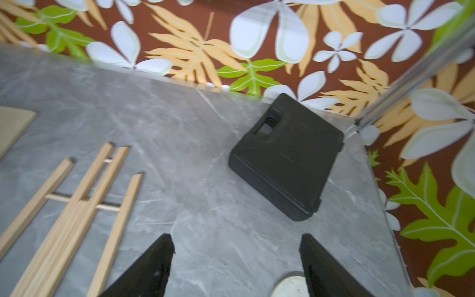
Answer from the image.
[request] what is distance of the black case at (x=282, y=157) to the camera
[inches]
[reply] About 13.3 inches from the camera.
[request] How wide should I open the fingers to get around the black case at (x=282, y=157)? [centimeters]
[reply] I'd say 18.5 centimeters.
